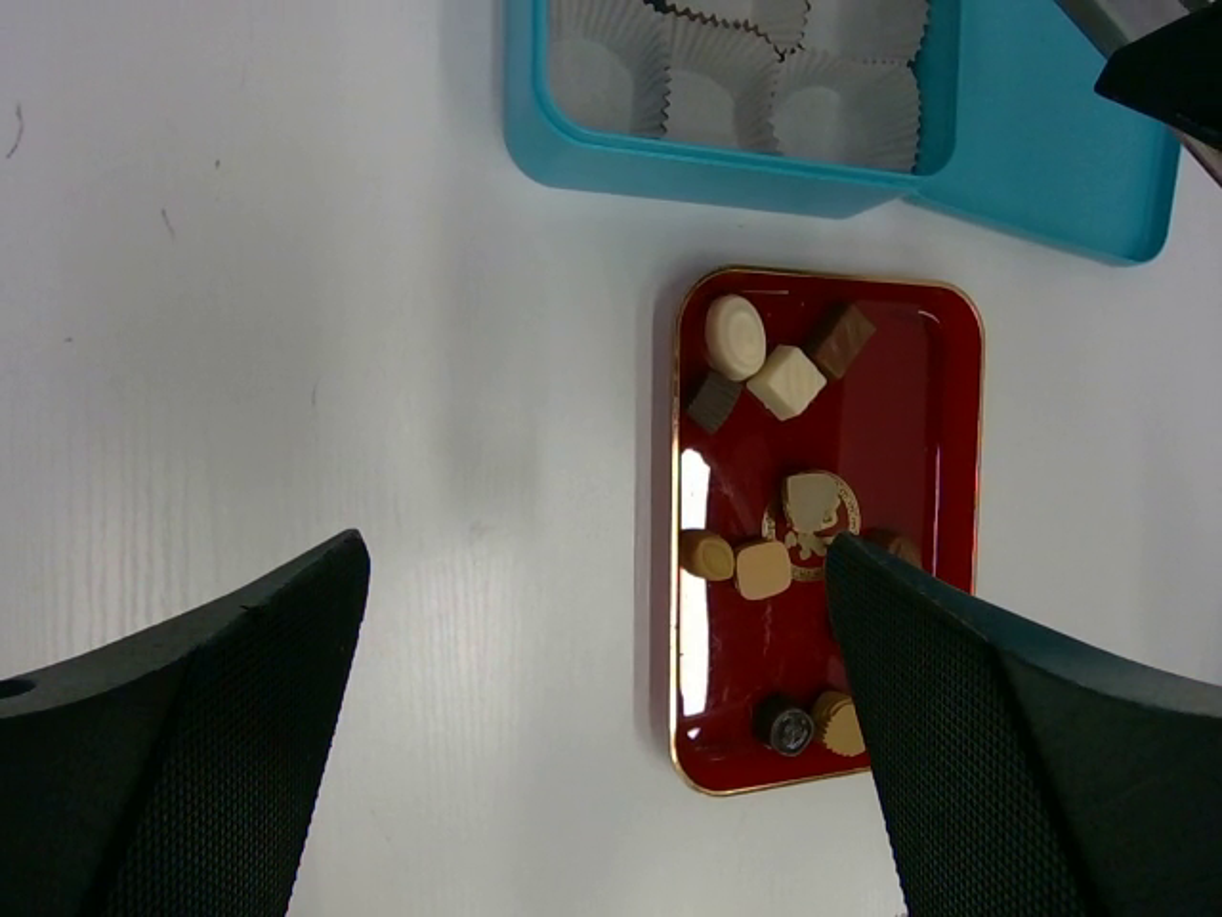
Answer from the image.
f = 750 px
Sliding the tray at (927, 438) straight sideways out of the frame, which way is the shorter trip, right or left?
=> right
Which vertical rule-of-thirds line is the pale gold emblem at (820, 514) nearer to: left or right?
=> right
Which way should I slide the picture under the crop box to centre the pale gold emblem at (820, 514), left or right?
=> left
